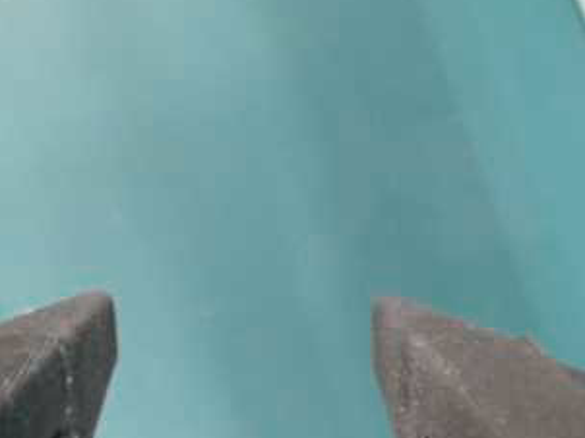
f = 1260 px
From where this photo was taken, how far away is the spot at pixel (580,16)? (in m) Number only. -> 0.597
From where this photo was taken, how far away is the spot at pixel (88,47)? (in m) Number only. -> 0.440
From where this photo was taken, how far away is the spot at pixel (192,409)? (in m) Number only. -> 0.409
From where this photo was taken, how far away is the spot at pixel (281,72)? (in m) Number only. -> 0.484
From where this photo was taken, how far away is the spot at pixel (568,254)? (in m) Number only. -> 0.534
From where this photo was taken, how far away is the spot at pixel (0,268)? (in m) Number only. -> 0.391
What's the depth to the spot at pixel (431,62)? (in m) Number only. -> 0.531
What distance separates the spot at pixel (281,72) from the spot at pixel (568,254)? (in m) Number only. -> 0.148
